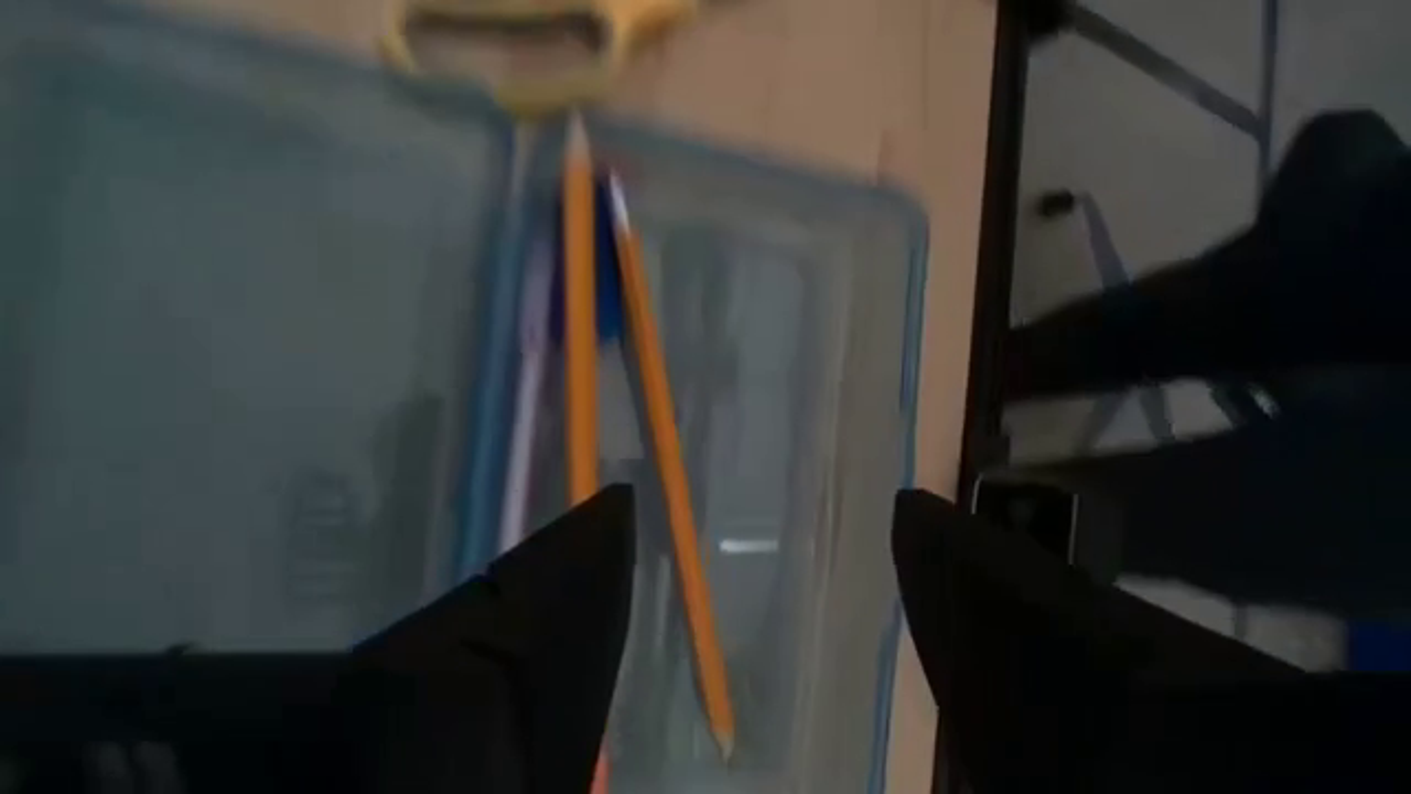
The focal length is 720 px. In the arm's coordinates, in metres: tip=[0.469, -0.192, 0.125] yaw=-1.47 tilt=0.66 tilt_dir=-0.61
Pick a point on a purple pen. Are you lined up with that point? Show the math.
Purple pen: at (525, 420)
Spot straight below the gripper: (564, 516)
Offset right in the picture ≈ -0.014 m
Offset up in the picture ≈ 0.029 m
Picture right, in the arm's axes = (cos(yaw), sin(yaw)) = (cos(-1.47), sin(-1.47)) = (0.101, -0.995)
Picture up, in the arm's axes = (-sin(yaw), cos(yaw)) = (0.995, 0.101)
Move = offset right × picture right + offset up × picture up = -0.014 × (0.101, -0.995) + 0.029 × (0.995, 0.101) = (0.027, 0.017) m
Target = tip + move = (0.469, -0.192) + (0.027, 0.017) = (0.496, -0.175) m
Length of the move = √(0.027² + 0.017²) = 0.032 m
Lined up (within 0.02 m)? 0.032 ≥ 0.02, so no
